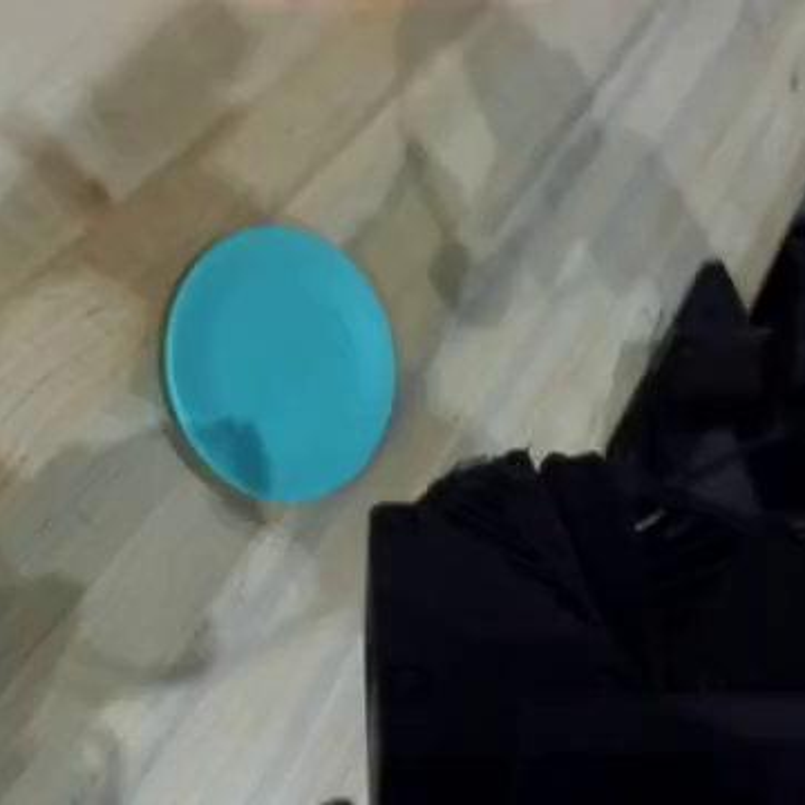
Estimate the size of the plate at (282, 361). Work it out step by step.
Actual size ≈ 11.5 cm
Edge pixels: (278, 226), (278, 504)
Size in the image = 504 − 226 = 278 px
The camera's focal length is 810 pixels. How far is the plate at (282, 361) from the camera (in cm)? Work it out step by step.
Depth = focal length × actual size / size in the image = 810 × 11.5 / 278 = 33.5 cm
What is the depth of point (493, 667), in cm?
12.9
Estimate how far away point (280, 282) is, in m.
0.342
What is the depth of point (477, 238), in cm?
43.2
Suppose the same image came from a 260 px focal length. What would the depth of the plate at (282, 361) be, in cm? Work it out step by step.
Depth = focal length × actual size / size in the image = 260 × 11.5 / 278 = 10.8 cm
